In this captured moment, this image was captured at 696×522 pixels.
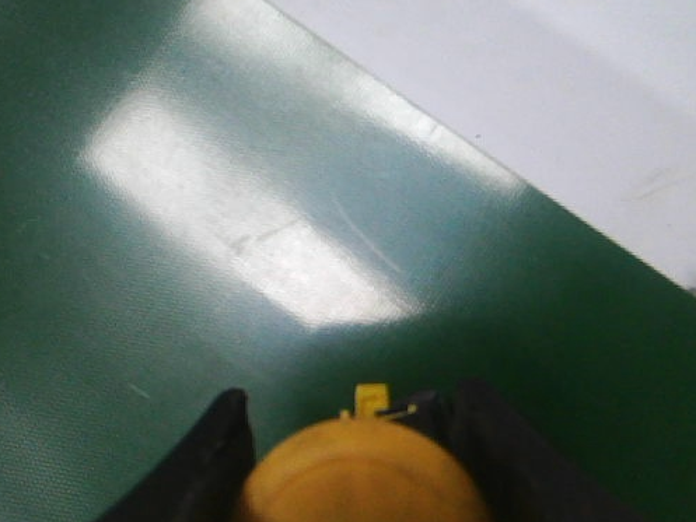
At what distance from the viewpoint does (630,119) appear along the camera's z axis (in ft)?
0.804

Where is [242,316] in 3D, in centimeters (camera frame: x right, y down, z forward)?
(-2.6, 1.4, 17.0)

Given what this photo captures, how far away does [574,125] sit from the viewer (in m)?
0.246

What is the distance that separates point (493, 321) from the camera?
167 mm

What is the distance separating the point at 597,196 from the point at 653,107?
38 mm

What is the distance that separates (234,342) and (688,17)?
0.201m

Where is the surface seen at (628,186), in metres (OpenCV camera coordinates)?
(0.098, -0.026, 0.242)

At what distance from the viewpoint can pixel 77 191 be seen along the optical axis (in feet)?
0.578

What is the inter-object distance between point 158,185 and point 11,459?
75mm

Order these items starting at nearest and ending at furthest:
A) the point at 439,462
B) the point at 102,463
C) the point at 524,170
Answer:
the point at 439,462, the point at 102,463, the point at 524,170

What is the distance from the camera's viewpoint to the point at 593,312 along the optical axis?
0.166m

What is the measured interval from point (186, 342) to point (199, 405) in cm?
1.6

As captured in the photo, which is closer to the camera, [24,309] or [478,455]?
[478,455]

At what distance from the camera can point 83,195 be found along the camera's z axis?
17.6 cm

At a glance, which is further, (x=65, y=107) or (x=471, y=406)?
(x=65, y=107)

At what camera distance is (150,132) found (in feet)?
0.581

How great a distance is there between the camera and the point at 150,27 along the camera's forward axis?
7.12 inches

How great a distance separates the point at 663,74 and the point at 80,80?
194 mm

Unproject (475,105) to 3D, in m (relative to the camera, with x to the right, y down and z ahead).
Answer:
(0.046, -0.056, 0.249)

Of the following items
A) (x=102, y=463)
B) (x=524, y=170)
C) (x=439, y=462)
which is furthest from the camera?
(x=524, y=170)

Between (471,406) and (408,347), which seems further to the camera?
(408,347)

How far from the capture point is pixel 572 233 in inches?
6.62
